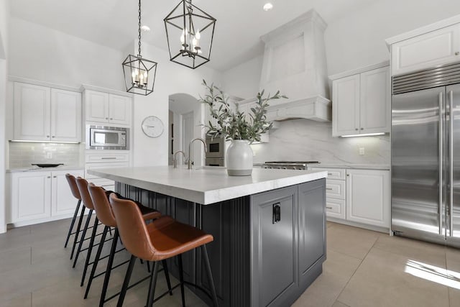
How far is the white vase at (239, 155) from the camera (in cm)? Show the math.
Opposite edges: (239, 139), (239, 176)
Real size: about 26.4 cm
Size in pixels = 176 - 139 = 37 px
Focal length: about 220 px
Distance = focal length * real size / size in pixels = 220 * 26.4 / 37 = 157.0 cm
